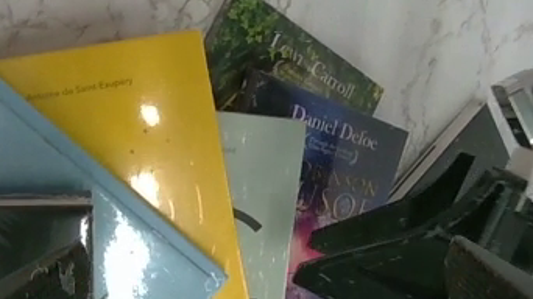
Prompt: Work out how far the gripper fingertips are from the purple book near <352, 151>. I need it in cm.
Response: The gap between the jaw tips and the purple book near <352, 151> is about 30.9 centimeters.

Prompt: Which direction and how far sideways to align the fingertips with the yellow book near <131, 98>? I need it in cm.
Response: With respect to the gripper tips, the lateral displacement of the yellow book near <131, 98> is 7.6 centimeters to the left.

Prompt: Given the gripper's current pointing direction, how far ahead of the fingertips is the green leafy-cover book near <250, 36>? I need it in cm.
Response: Ignoring sideways offset, the green leafy-cover book near <250, 36> is ahead of the fingertips along the approach axis by 24.6 centimeters.

Prompt: does the gripper's pointing line pass within 5 centimeters of the green leafy-cover book near <250, 36>
Yes or no?
Response: No

Prompt: How far forward of the tool tip is the yellow book near <131, 98>, along the tool axis? I need it in cm.
Response: The fingertips would draw level with the yellow book near <131, 98> after a forward move of 16.7 centimeters.

